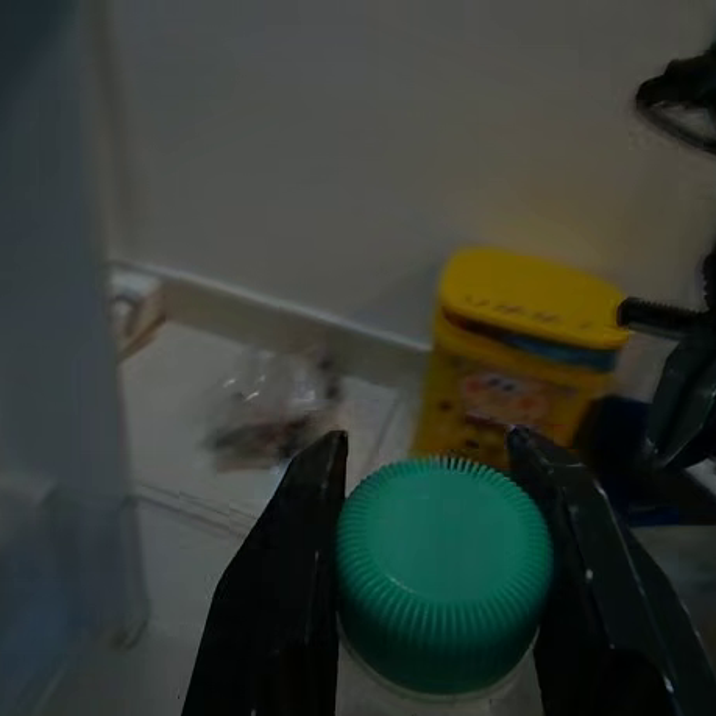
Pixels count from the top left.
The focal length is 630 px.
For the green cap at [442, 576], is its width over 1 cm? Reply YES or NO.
YES.
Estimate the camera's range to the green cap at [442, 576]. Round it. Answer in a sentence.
Looking through the camera, the green cap at [442, 576] is about 7 cm away.
